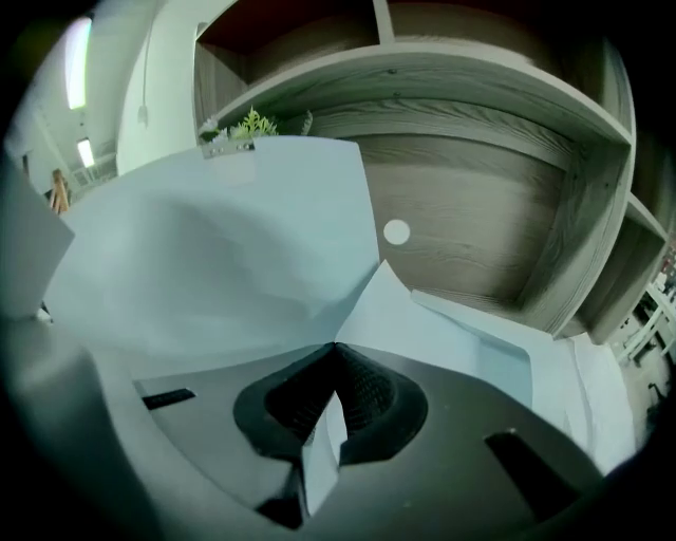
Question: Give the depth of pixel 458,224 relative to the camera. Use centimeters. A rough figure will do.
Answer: Somewhere near 23 centimeters.

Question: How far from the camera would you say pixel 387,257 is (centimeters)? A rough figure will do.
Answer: It's roughly 32 centimeters from the lens.

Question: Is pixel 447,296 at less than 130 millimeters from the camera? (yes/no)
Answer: no

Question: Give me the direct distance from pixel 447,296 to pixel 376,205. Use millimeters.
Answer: 238 millimeters

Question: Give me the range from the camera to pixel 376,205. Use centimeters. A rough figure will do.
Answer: 27 centimeters.

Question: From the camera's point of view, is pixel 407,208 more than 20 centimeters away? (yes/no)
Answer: yes

